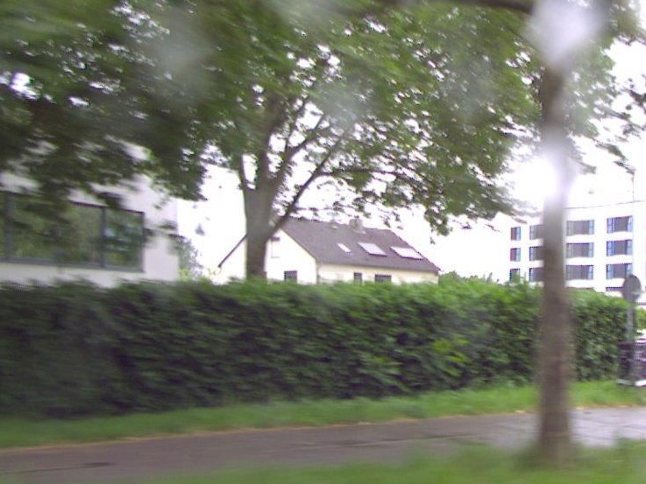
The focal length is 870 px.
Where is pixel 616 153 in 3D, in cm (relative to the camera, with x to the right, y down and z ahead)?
(404, -118, 1179)

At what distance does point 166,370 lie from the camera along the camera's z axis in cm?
1518

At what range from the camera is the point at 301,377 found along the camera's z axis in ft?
54.6

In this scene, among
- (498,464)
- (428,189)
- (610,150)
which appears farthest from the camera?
(428,189)

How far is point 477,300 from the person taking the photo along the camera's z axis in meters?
19.2

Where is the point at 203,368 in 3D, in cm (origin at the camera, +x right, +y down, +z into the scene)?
(-210, 217, 1563)

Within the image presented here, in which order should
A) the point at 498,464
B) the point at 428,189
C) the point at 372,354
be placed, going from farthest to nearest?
1. the point at 428,189
2. the point at 372,354
3. the point at 498,464

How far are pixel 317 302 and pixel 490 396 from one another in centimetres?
386

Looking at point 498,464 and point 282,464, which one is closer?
point 498,464

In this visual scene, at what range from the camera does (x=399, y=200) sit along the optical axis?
2769 centimetres

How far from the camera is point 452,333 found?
18.4 metres

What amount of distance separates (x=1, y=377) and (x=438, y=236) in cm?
1828

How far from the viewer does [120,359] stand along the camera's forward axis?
596 inches

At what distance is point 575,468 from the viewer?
7.71 m

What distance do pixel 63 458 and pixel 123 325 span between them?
17.6ft

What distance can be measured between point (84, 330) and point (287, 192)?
15.6 metres

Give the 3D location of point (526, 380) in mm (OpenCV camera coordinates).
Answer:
(4742, 3090, 19740)

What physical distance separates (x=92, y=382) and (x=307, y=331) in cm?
412

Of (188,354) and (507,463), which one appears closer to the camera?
(507,463)

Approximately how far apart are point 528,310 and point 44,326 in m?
10.5

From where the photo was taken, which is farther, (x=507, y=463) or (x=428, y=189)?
(x=428, y=189)

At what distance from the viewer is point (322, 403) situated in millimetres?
13889

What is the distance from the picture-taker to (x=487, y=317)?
62.5 ft
